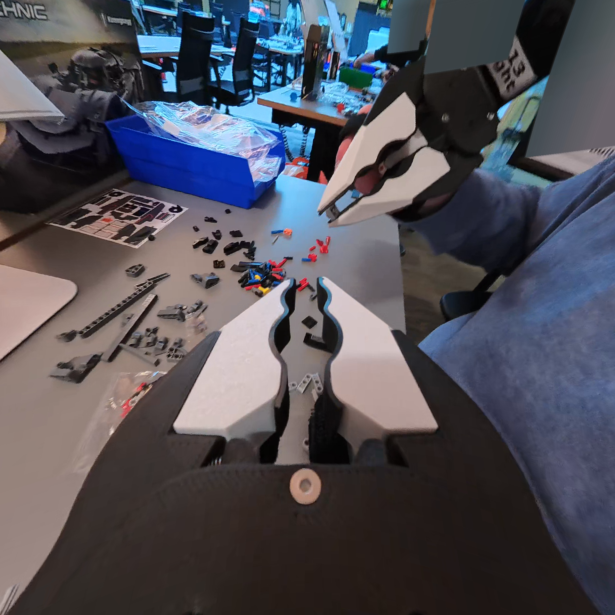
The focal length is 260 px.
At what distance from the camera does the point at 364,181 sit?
245 mm

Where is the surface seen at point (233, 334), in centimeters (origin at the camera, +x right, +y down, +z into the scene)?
(-2.7, 1.0, 9.3)

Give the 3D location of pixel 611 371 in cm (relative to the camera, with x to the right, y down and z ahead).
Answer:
(18.9, 4.0, 16.0)

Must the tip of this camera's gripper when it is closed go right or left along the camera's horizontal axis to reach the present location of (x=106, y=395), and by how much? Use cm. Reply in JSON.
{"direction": "left", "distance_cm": 19.7}

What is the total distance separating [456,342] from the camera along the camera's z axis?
29.4 centimetres

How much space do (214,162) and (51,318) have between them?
355 millimetres

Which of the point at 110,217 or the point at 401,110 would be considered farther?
the point at 110,217

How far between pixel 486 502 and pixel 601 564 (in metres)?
0.194

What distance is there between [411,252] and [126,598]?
2172mm

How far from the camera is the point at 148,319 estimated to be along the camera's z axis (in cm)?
32.2

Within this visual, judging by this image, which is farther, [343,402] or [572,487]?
[572,487]

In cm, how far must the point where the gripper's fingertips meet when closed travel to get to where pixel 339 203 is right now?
53.9

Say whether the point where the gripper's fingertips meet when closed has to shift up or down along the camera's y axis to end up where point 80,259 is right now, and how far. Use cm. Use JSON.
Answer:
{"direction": "up", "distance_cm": 5.4}

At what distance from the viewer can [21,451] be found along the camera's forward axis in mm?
215

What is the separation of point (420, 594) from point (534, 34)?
0.258 m

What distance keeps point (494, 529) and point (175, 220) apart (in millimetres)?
547

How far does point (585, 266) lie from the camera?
7.52 inches

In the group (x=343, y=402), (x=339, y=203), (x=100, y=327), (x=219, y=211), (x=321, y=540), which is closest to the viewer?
(x=321, y=540)

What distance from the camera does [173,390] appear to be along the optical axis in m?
0.072

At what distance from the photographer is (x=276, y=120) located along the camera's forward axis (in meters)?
1.590

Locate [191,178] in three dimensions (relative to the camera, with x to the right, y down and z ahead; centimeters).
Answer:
(-23.2, -25.7, 51.7)

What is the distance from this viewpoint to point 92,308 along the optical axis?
32.0 cm

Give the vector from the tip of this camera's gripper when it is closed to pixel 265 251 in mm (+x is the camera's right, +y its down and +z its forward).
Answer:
(-74, -82, 300)

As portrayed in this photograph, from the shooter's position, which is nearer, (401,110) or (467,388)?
(401,110)

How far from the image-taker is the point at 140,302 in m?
0.338

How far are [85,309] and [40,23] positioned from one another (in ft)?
1.417

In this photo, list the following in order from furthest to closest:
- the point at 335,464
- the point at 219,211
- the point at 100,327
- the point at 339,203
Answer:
the point at 339,203 → the point at 219,211 → the point at 100,327 → the point at 335,464
